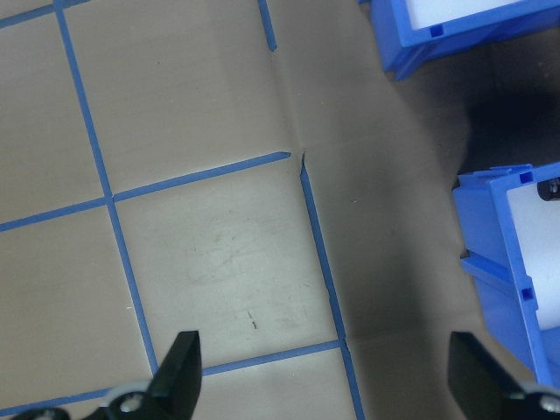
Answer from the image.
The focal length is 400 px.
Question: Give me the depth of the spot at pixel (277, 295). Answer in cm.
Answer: 47.1 centimetres.

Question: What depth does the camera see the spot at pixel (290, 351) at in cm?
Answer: 47.4 centimetres.

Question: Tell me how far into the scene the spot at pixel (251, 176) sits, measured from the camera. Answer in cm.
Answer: 46.4 centimetres.

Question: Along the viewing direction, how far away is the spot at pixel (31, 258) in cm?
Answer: 49.2 centimetres.

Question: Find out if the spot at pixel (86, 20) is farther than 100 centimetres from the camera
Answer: No.

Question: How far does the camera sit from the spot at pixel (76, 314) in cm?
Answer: 49.3 centimetres.

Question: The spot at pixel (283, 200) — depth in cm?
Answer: 46.3 centimetres.

